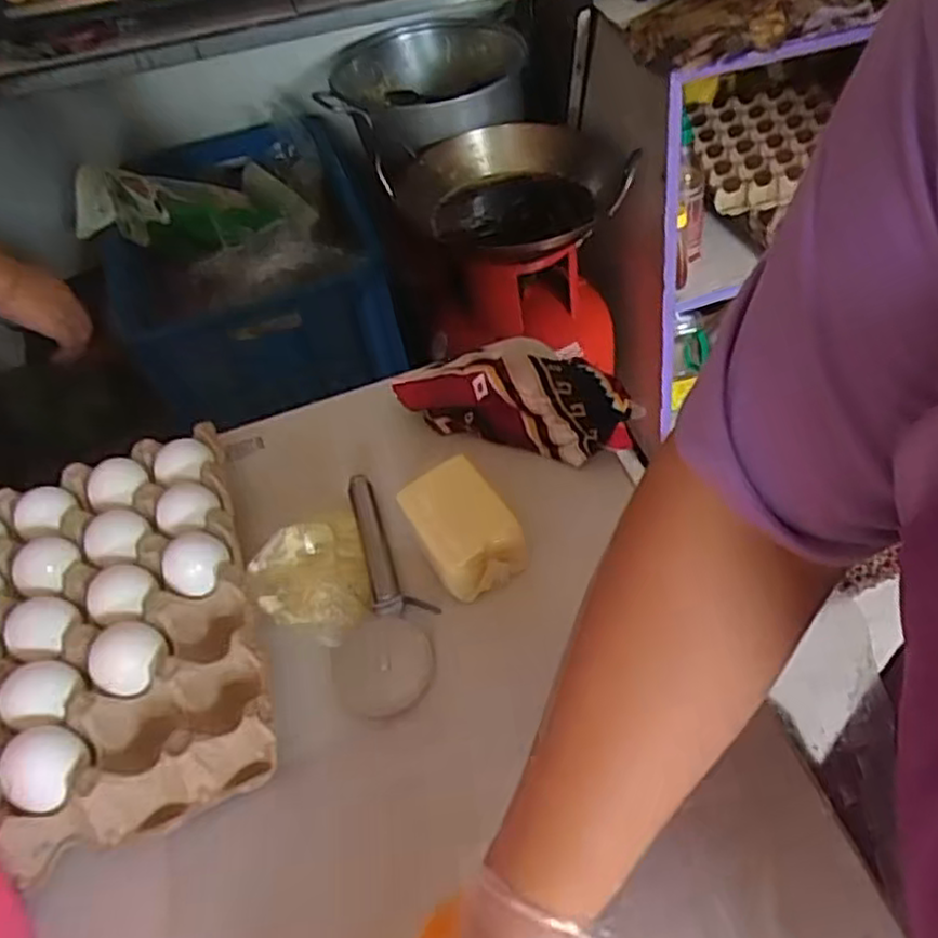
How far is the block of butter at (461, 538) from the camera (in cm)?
56.0
